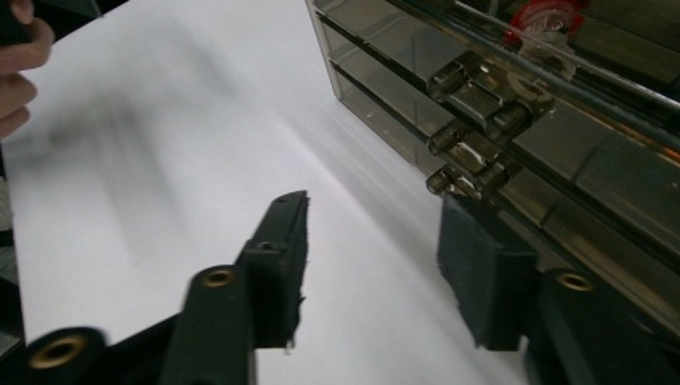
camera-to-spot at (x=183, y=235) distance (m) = 0.221
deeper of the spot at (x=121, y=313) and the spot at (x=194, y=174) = spot at (x=194, y=174)
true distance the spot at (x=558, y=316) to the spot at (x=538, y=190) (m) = 0.076
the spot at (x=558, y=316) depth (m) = 0.058
